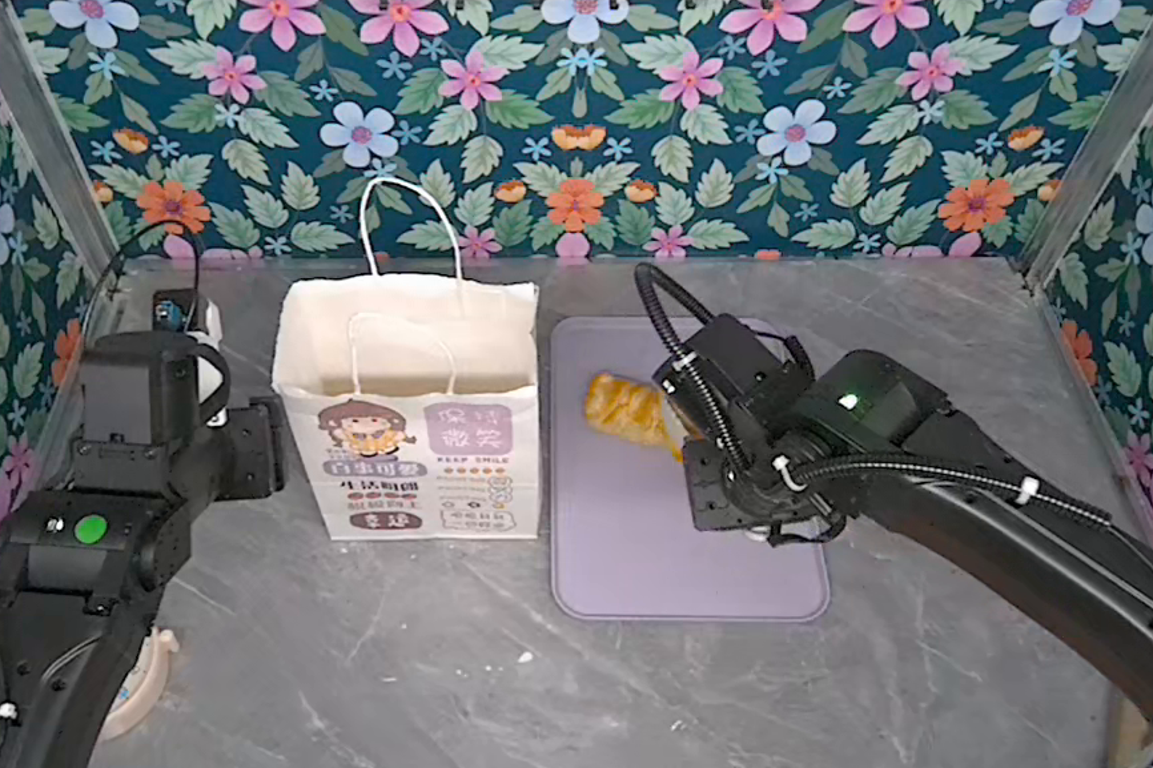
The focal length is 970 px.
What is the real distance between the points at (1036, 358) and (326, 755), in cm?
89.4
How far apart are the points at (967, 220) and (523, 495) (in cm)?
70.2
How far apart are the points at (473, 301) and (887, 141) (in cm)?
57.8
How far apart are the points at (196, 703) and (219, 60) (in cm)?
65.5
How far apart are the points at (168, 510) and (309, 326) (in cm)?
36.9
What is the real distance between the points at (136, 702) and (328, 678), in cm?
16.7
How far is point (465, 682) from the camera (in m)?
0.903
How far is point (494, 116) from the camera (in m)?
1.106
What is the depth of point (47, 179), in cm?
112.9
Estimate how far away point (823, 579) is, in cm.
95.0
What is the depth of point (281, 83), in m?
1.067
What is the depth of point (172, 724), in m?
0.884
